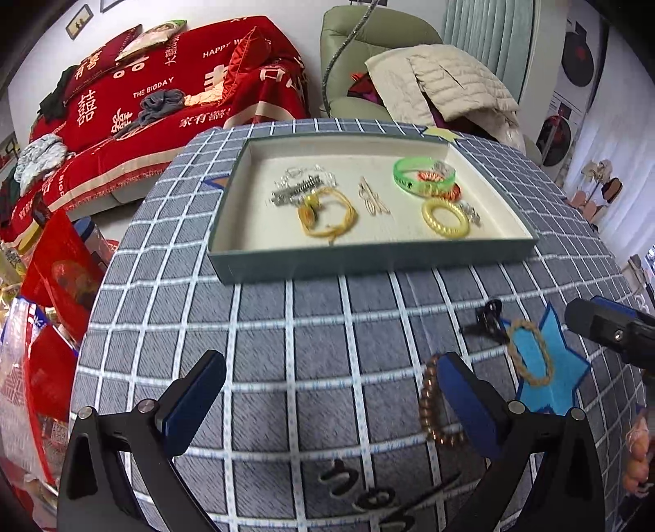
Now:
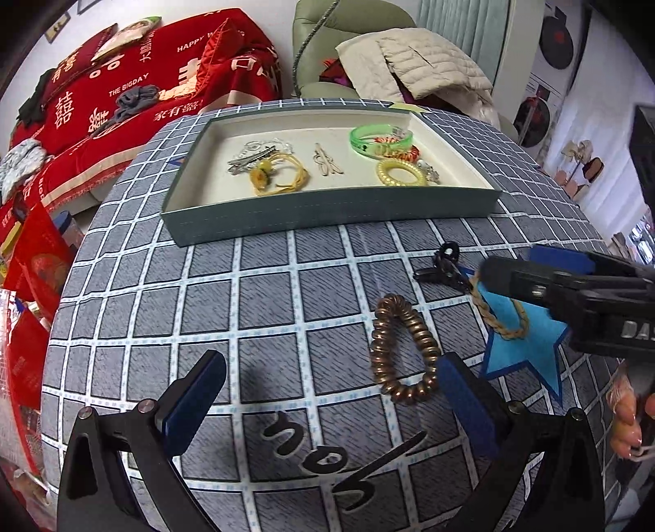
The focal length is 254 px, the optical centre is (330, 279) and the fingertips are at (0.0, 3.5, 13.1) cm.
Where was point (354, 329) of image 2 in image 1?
[406, 382]
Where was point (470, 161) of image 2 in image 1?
[505, 198]
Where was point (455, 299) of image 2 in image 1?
[493, 351]
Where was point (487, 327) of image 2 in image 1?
[518, 377]
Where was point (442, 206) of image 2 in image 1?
[483, 254]
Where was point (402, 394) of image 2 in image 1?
[445, 442]
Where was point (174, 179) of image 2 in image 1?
[217, 209]
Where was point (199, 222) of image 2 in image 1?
[250, 266]
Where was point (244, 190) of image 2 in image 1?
[290, 225]
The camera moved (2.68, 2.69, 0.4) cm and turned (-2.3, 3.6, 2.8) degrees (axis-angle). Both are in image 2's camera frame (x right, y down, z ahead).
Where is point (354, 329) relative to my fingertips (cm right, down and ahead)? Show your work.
Match in image 1: (406, 382)
Lens distortion: too large to triangulate
Depth by eye: about 14.4 cm
Right of the camera = (x - centre x) * depth / focal length = (354 - 330) * 14.4 / 254 = 1.4 cm
Down from the camera = (y - centre y) * depth / focal length = (329 - 279) * 14.4 / 254 = 2.8 cm
Offset = (right, down, depth) - fingertips = (1.4, 2.8, 14.4) - (0.0, 3.5, 13.1) = (1.4, -0.7, 1.3) cm
Would closing now pinch that exact spot? maybe
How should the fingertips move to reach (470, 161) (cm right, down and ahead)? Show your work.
Match in image 1: (505, 198)
Lens distortion: too large to triangulate
Depth by eye: about 22.4 cm
Right of the camera: about 15.4 cm
Down from the camera: about -12.9 cm
Offset = (right, down, depth) - fingertips = (15.4, -12.9, 22.4) - (0.0, 3.5, 13.1) = (15.4, -16.4, 9.3) cm
Would closing now pinch that exact spot? no
